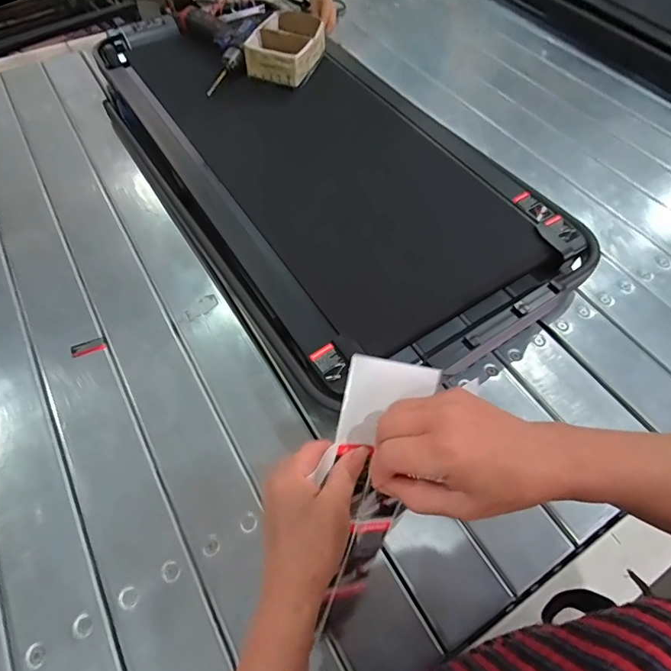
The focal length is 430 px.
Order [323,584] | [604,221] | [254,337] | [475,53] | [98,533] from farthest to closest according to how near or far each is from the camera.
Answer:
[475,53], [604,221], [254,337], [98,533], [323,584]

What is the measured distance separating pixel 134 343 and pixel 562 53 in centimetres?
136.9

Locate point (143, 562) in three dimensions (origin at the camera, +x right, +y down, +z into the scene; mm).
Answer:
(-228, 269, 502)

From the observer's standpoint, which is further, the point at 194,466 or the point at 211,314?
the point at 211,314

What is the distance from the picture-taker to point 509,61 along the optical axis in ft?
3.81

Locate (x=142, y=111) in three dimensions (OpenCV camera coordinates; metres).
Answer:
(-0.401, -0.463, 0.871)

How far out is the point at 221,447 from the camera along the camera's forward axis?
0.57m

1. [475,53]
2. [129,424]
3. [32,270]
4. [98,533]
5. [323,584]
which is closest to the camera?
[323,584]

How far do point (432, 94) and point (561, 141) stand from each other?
0.33 m

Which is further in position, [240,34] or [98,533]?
[240,34]

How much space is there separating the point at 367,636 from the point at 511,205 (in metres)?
0.67

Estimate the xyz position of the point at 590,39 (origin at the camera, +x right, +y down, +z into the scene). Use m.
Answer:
(0.716, -0.833, 1.211)

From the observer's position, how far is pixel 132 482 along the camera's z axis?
1.804 ft

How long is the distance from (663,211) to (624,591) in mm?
725

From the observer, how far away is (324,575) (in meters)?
0.27

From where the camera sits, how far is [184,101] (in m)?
0.88

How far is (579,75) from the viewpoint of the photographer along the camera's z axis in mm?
1151

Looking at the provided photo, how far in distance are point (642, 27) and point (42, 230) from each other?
1.51 meters

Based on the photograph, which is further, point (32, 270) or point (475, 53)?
point (475, 53)

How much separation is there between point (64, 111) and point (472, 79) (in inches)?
40.96

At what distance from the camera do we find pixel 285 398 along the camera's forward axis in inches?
24.33

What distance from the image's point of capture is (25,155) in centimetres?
91.3

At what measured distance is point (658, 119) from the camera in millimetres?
1015
